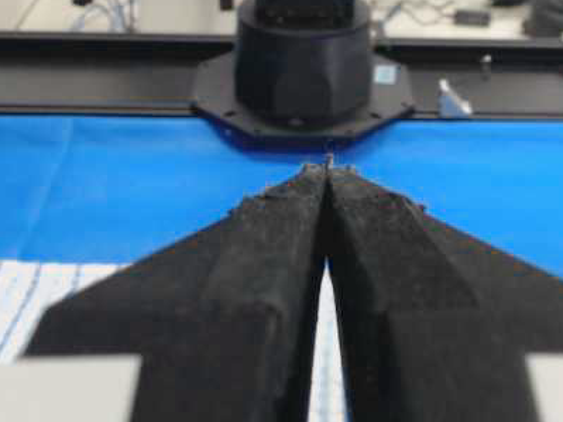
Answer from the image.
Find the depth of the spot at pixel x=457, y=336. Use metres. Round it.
About 0.08 m.
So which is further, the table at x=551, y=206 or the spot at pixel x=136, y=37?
The spot at pixel x=136, y=37.
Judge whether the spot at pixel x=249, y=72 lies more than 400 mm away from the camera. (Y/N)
Y.
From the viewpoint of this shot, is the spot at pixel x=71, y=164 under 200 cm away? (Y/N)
Y.
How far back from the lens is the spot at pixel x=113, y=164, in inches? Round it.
About 31 in.
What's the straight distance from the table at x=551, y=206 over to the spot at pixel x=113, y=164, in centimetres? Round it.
About 38 cm.
